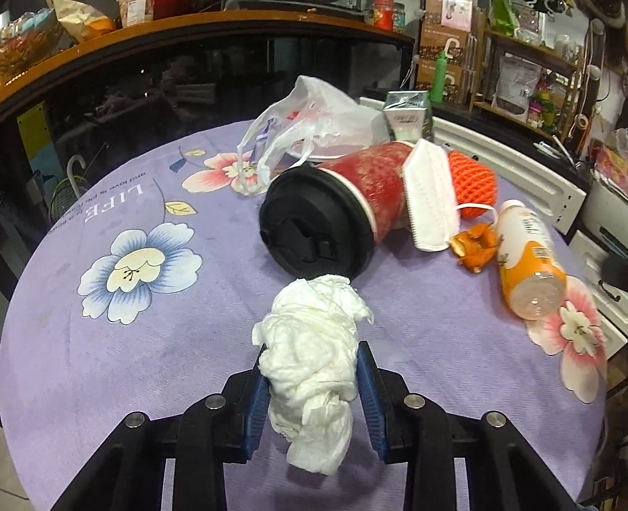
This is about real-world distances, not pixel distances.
- dist the point at <410, 157> to the point at <107, 203>: 16 inches
- larger camera distance the point at <394, 62> or the point at <528, 395>: the point at <394, 62>
- measured depth of the point at <410, 157>: 9 inches
- the point at <236, 277> depth (from camera): 8 inches
- the point at <100, 142> distance from the point at <236, 277>: 57 inches
- the point at <474, 260> vs the point at <107, 203> farther: the point at <107, 203>
- camera-to-point at <100, 142> distance: 40 inches
